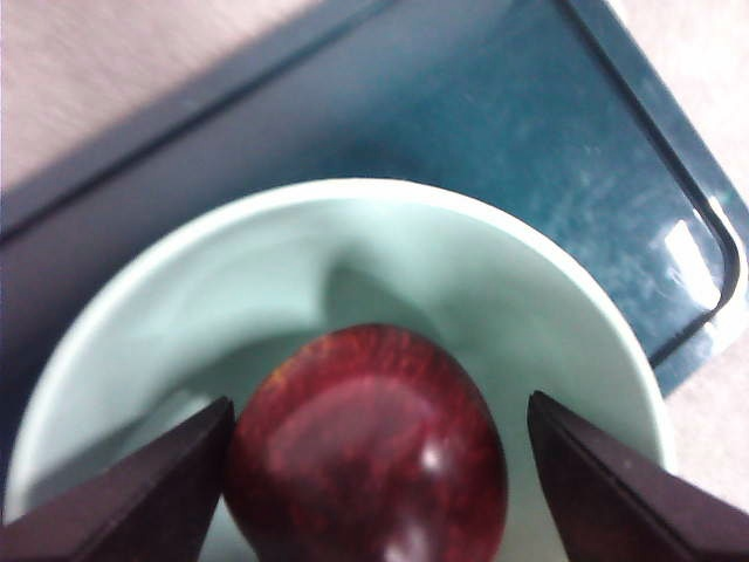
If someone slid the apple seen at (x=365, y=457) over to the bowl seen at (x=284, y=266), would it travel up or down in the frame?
up
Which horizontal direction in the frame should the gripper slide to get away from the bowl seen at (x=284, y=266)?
right
